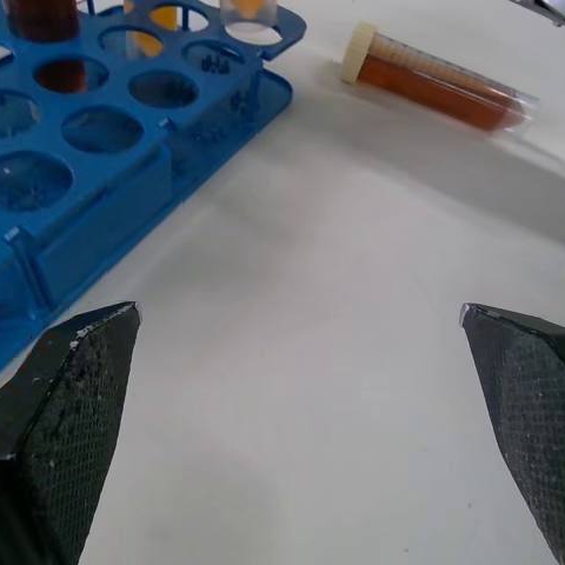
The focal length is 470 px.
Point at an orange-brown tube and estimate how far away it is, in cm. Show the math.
Location: (434, 82)
Edges: (346, 47), (515, 124)
Apparent size = sqrt((515 - 346)^2 + (124 - 47)^2) = 186 px
Physical size ≈ 11.2 cm
Distance from the camera = focal length * physical size / apparent size = 470 * 11.2 / 186 = 28.3 cm
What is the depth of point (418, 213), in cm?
23.6
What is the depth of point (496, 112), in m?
0.275
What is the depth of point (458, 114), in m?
0.284
